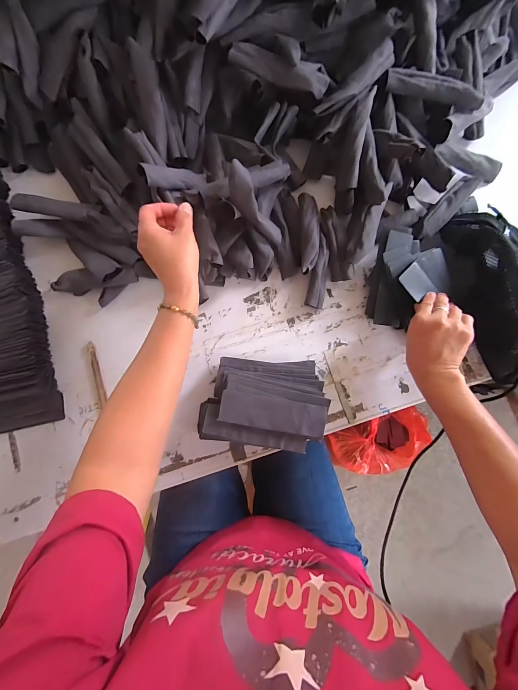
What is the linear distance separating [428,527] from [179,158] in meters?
1.388

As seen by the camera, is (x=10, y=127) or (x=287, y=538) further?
(x=10, y=127)

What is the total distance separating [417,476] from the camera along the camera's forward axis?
1.125 m

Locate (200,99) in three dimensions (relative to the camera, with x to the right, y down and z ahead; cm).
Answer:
(-9.6, -40.2, 47.8)

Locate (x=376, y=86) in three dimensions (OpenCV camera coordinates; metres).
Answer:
(0.180, -0.397, 0.448)

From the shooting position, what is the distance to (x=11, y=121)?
1.638 ft

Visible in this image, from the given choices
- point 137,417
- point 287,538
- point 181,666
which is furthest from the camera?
point 287,538

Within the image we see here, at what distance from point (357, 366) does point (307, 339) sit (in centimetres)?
9.5

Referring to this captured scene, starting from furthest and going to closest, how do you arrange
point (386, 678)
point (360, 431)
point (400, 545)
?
1. point (400, 545)
2. point (360, 431)
3. point (386, 678)

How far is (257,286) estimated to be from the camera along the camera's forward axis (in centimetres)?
51.1

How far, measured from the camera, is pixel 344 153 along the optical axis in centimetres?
47.0

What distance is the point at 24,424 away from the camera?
1.538ft

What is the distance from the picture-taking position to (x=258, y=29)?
421 mm

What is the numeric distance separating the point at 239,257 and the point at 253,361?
0.169 meters

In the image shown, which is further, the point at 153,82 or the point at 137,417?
the point at 153,82

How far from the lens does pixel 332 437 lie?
1.014 meters

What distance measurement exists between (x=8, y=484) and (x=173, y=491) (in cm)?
25.8

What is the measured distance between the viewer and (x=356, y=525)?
1.175 metres

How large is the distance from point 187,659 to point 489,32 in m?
0.910

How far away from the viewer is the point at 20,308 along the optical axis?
1.514ft

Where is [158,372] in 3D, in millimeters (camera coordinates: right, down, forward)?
(-116, 32, 338)

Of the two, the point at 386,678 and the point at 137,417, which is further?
the point at 137,417

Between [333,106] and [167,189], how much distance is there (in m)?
0.286
